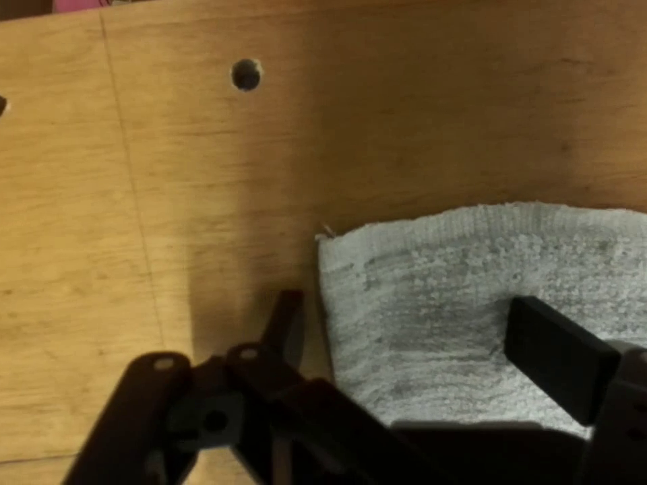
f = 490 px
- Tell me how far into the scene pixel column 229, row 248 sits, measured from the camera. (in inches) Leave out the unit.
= 6.2
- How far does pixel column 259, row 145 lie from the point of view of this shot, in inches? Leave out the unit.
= 6.0
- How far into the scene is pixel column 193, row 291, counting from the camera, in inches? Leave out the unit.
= 6.3
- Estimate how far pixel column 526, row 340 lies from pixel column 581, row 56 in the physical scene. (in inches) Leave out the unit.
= 3.5
